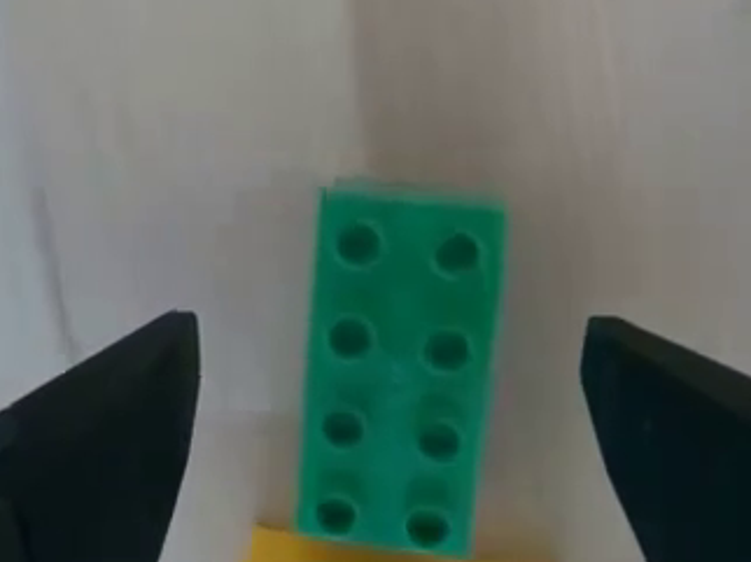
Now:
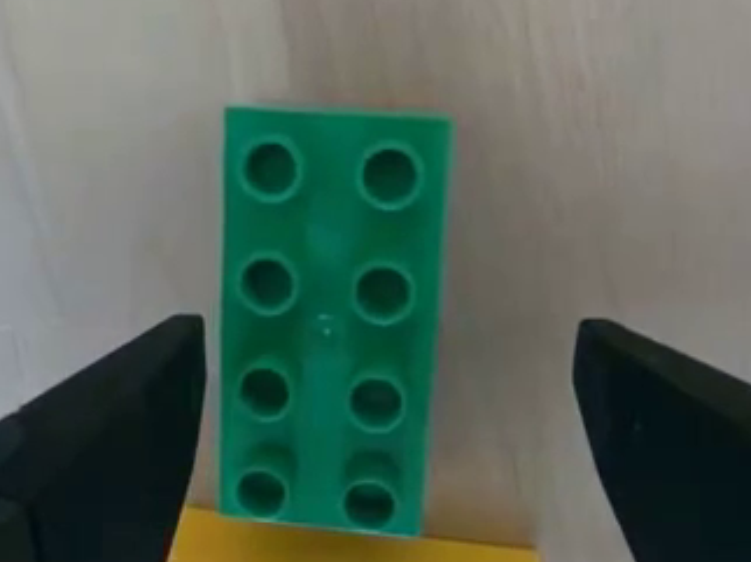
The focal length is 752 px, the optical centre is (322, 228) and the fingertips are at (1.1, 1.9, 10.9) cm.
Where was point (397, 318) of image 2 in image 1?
[457, 373]
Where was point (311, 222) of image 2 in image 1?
[390, 291]
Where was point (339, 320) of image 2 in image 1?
[408, 372]
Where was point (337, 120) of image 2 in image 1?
[416, 209]
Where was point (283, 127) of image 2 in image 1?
[371, 212]
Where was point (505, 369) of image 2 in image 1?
[545, 419]
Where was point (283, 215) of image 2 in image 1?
[366, 284]
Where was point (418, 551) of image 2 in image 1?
out of view
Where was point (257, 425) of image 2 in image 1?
[333, 456]
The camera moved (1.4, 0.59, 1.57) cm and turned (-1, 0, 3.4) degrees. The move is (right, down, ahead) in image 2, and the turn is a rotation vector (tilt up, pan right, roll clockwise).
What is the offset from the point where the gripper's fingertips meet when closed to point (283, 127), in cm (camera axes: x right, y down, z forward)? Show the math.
Same point in image 1: (371, 212)
Lens distortion: small
Without the rotation = (371, 212) rotated by (1, 0, -3.4) degrees = (370, 196)
Parallax in x = 370 − 283 = 87 px
Pixels from centre = 370 − 322 = 48 px
Depth = (focal length × move right − pixels from centre × move ahead) ÷ parallax = (752 × 1.4 − 48 × 1.57) ÷ 87 = (1052.8 − 75.36) ÷ 87 = 977.44 ÷ 87 = 11.2 cm
Right of the camera = (x − centre x) × depth ÷ focal length = (283 − 322) × 11.2 ÷ 752 = -0.6 cm
Down from the camera = (y − centre y) × depth ÷ focal length = (127 − 228) × 11.2 ÷ 752 = -1.5 cm
From the fingertips = (right, down, depth) − fingertips = (-0.6, -1.5, 11.2) − (1.1, 1.9, 10.9) = (-1.7, -3.4, 0.3) cm
Between the fingers? no
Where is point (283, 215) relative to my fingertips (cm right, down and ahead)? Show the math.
Same point in image 1: (366, 284)
Lens distortion: small
Without the rotation = (366, 284) rotated by (1, 0, -3.4) degrees = (369, 268)
Parallax in x = 369 − 283 = 86 px
Pixels from centre = 369 − 322 = 47 px
Depth = (focal length × move right − pixels from centre × move ahead) ÷ parallax = (752 × 1.4 − 47 × 1.57) ÷ 86 = (1052.8 − 73.79) ÷ 86 = 979.01 ÷ 86 = 11.4 cm
Right of the camera = (x − centre x) × depth ÷ focal length = (283 − 322) × 11.4 ÷ 752 = -0.6 cm
Down from the camera = (y − centre y) × depth ÷ focal length = (215 − 228) × 11.4 ÷ 752 = -0.2 cm
From the fingertips = (right, down, depth) − fingertips = (-0.6, -0.2, 11.4) − (1.1, 1.9, 10.9) = (-1.7, -2.1, 0.5) cm
Between the fingers? maybe
